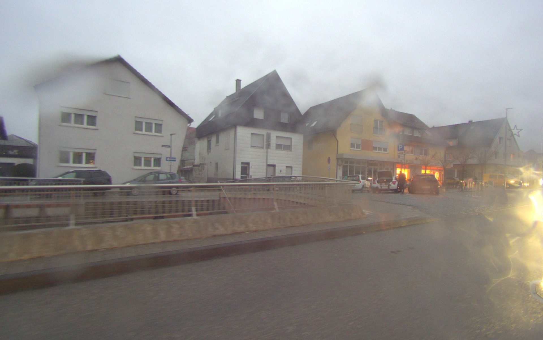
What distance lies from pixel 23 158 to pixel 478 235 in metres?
29.2

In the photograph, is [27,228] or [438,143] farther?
[438,143]

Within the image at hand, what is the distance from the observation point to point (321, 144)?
36303 millimetres

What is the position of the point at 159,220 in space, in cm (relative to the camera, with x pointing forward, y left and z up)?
(1309, 536, -219)

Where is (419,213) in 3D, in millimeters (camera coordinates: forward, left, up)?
(8739, -4591, -1236)

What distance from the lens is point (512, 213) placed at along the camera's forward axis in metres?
10.1

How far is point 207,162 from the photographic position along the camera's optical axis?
35.7m

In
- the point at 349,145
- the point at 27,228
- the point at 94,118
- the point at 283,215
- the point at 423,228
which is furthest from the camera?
the point at 349,145

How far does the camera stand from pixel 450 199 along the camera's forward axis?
1385 cm

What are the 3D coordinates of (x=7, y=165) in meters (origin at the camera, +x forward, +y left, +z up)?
(21.56, 20.62, 0.51)

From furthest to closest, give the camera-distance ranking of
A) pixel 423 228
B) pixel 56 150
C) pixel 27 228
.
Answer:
pixel 56 150 > pixel 27 228 > pixel 423 228

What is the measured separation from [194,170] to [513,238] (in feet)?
108

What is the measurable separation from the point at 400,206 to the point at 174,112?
67.1 feet

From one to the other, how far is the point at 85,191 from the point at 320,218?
5163 mm

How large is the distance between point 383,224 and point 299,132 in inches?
1035

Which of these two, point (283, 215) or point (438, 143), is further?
point (438, 143)

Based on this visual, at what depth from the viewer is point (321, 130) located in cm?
3628

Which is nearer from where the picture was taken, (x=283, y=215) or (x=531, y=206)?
(x=283, y=215)

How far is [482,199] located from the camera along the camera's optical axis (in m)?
13.8

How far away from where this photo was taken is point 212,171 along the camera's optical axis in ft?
112

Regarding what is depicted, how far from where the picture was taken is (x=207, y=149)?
35.9 meters

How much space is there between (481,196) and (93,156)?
2579 centimetres

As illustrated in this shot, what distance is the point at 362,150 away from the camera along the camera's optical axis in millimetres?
36481
